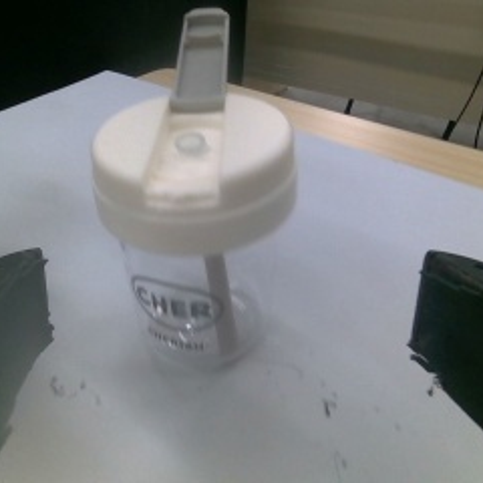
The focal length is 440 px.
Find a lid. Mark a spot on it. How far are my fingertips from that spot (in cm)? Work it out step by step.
Where the fingertips would meet: at (225, 266), depth ≈ 11.2 cm
Lid: at (192, 151), depth ≈ 15.4 cm
Ahead = object depth − fingertip depth = 15.4 − 11.2 = 4.2 cm
Right of the fingertips ≈ -0.8 cm
Down from the fingertips ≈ -3.8 cm
Straight-line distance = √(ahead² + right² + down²) = √(4.2² + (-0.8)² + (-3.8)²) = 5.7 cm
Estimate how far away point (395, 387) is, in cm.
20.2
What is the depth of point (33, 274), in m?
0.085
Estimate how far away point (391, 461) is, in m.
0.177
